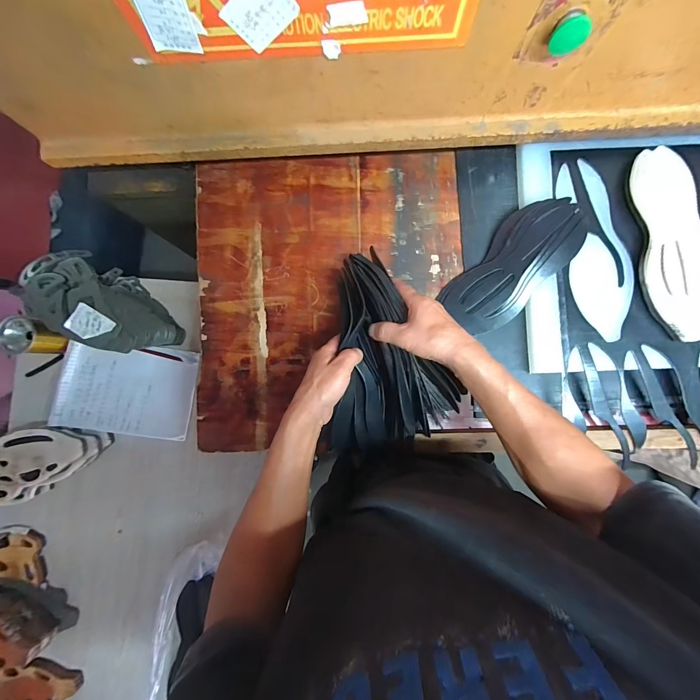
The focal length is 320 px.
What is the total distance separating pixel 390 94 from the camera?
43.4 centimetres

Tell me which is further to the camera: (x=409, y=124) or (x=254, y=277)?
(x=254, y=277)

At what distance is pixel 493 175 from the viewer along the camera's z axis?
55.2cm

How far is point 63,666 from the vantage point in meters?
0.676

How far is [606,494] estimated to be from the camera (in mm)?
300

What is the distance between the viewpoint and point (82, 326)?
0.555m

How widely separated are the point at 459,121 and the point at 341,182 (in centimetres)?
20.6

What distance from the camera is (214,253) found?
575 mm

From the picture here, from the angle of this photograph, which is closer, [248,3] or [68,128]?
[248,3]

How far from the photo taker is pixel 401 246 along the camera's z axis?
1.846ft

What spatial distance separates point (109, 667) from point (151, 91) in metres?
1.072

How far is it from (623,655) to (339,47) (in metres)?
0.569

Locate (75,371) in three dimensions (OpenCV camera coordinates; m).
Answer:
(-0.586, 0.048, 0.699)

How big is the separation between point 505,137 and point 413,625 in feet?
1.996

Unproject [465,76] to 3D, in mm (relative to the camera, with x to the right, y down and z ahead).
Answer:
(146, -345, 409)

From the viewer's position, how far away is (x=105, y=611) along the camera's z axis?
0.692 meters

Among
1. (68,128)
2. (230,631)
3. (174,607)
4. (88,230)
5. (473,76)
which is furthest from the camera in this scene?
(88,230)

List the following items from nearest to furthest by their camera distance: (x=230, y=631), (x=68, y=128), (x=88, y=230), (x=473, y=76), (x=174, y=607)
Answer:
1. (x=230, y=631)
2. (x=473, y=76)
3. (x=68, y=128)
4. (x=174, y=607)
5. (x=88, y=230)

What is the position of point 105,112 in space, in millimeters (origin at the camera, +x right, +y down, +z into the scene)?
(-333, -324, 450)

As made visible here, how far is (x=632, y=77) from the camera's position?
417 millimetres

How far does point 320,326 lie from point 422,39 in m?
0.389

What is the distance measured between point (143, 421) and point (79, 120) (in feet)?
1.762

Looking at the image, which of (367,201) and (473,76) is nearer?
(473,76)
